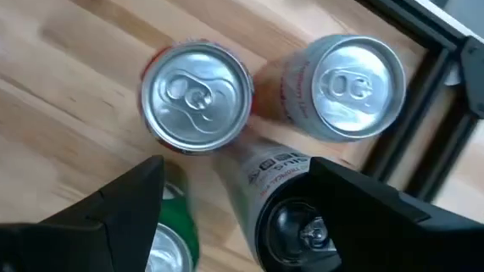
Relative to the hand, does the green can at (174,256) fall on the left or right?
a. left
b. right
a

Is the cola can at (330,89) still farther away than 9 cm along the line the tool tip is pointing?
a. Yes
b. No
b

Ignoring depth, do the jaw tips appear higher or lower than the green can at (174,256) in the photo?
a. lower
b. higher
b

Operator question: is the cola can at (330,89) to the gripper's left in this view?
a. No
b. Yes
a

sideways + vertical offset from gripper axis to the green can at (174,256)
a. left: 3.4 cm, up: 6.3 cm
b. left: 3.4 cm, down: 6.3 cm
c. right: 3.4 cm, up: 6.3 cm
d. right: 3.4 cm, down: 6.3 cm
b

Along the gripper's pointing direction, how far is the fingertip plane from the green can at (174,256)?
1.4 cm

